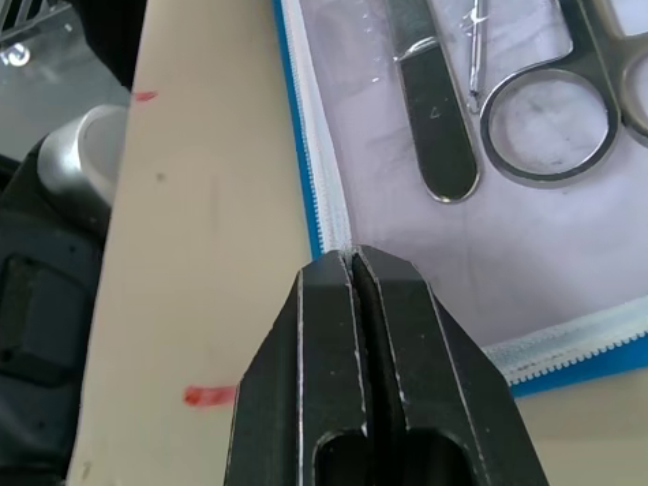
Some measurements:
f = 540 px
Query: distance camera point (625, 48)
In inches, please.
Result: 4.3 in or so.
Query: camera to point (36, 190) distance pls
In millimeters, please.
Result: Roughly 342 mm from the viewpoint.
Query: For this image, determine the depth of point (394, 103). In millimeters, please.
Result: Estimated at 123 mm.
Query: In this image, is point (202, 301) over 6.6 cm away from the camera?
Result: Yes
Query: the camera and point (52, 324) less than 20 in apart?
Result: Yes
